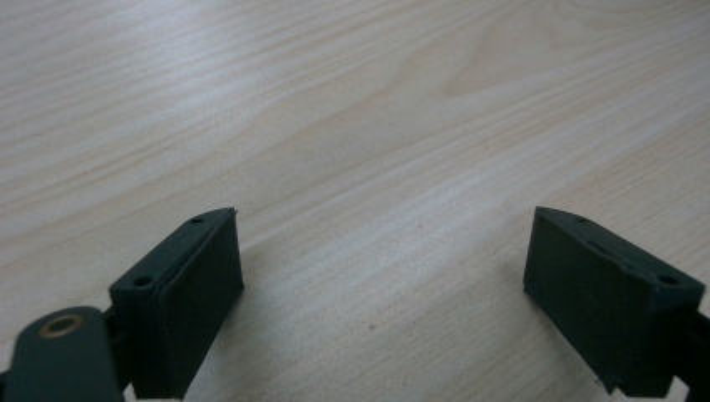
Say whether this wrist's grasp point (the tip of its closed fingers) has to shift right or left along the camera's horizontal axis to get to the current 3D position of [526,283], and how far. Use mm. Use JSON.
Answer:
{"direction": "right", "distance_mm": 39}

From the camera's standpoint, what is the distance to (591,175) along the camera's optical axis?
12.3cm

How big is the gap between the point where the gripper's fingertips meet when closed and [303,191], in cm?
2.9

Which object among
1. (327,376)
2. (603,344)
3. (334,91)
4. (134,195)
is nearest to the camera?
(603,344)

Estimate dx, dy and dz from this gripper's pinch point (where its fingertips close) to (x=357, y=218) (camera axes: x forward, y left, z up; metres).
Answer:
(0.001, 0.009, 0.002)

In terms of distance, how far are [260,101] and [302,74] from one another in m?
0.02

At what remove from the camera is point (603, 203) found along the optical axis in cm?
11.8

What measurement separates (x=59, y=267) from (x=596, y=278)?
0.451 feet

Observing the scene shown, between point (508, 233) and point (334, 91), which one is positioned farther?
point (334, 91)

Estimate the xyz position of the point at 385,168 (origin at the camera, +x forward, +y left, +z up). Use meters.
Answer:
(0.123, -0.010, 0.011)

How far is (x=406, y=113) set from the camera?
0.444 feet

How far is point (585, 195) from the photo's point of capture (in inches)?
4.71

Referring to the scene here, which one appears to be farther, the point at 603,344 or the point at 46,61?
the point at 46,61

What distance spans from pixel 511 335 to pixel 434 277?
0.03m

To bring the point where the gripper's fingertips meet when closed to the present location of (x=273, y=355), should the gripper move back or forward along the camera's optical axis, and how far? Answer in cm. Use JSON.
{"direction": "back", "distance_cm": 1.8}

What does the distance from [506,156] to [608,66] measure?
2.76 inches

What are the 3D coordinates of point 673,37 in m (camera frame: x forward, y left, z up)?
(0.159, -0.140, 0.072)

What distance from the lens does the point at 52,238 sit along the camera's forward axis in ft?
0.36

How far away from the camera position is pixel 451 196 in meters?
0.12

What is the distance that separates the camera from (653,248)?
111 mm

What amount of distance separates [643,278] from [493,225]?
5.5cm

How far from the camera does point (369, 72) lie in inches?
5.70

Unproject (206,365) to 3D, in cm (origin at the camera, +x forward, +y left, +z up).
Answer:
(9.4, 3.9, -4.3)

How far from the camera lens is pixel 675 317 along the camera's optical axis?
59 millimetres

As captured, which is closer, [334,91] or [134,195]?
[134,195]

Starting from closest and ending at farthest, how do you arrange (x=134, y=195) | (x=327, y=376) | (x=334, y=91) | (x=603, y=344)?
(x=603, y=344), (x=327, y=376), (x=134, y=195), (x=334, y=91)

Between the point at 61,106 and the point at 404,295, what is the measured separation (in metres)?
0.14
